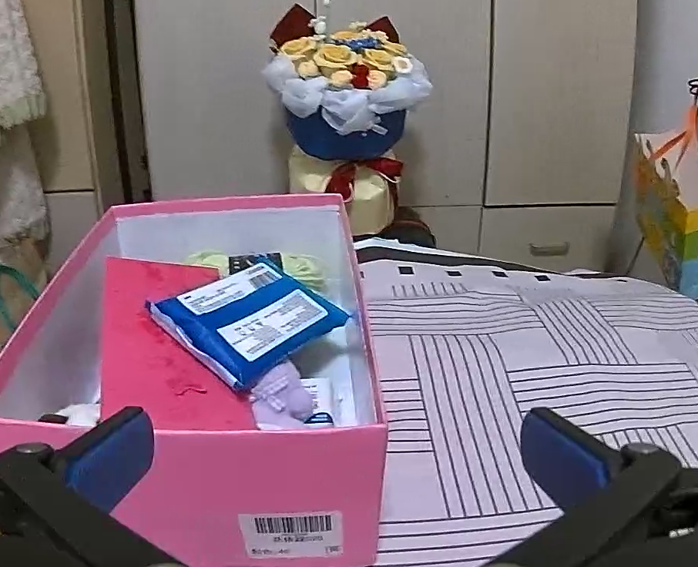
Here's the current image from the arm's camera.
the spot at pixel 212,40 depth estimate (millimeters)	1019
depth at the striped table seen at 541,358 (millimeters)	467
distance from camera to the paper bag seen at 687,219 (millimeters)	772
depth margin the red card seen at 155,358 over the pink box seen at 186,488 (millimeters)	89
farther object (the flower bouquet seen at 347,110 | the blue packet seen at 246,319)	flower bouquet
est. distance the blue packet seen at 246,319 to the pink box seen at 186,488 (millimeters)	144
the spot at pixel 600,401 depth (millimeters)	419
d_depth(the spot at pixel 342,182, the spot at pixel 162,391) (millimeters)	639
